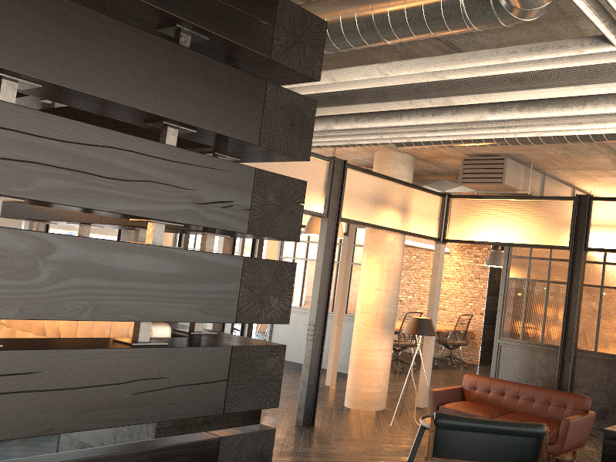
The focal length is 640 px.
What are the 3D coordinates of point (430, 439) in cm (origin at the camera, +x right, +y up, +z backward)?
(71, -124, -373)

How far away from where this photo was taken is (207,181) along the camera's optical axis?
2.81m

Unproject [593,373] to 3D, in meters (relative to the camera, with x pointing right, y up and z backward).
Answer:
(3.48, -1.78, -7.37)

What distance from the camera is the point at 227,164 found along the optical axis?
9.42 feet

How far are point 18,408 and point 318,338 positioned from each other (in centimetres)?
452

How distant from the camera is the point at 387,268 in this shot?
303 inches

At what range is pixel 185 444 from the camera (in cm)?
278

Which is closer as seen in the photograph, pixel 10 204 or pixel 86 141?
pixel 86 141

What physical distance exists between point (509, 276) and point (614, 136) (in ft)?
14.5

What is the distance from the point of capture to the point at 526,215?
23.8 ft

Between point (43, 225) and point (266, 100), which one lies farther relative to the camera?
point (43, 225)

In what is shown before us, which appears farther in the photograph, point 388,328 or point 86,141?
point 388,328

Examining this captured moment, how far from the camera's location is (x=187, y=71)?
274cm

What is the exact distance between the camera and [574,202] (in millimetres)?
6770

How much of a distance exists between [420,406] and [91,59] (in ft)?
21.2

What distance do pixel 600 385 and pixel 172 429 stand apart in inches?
242

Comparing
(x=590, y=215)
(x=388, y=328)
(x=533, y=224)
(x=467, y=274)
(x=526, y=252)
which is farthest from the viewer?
(x=467, y=274)

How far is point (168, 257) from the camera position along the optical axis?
107 inches

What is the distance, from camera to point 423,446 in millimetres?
6045

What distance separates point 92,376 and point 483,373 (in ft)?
33.1

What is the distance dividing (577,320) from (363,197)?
2.74 m

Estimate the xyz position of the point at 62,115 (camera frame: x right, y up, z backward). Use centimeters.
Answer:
(-137, 67, -433)

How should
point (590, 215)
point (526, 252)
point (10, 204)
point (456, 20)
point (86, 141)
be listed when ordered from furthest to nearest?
point (526, 252) → point (590, 215) → point (10, 204) → point (456, 20) → point (86, 141)
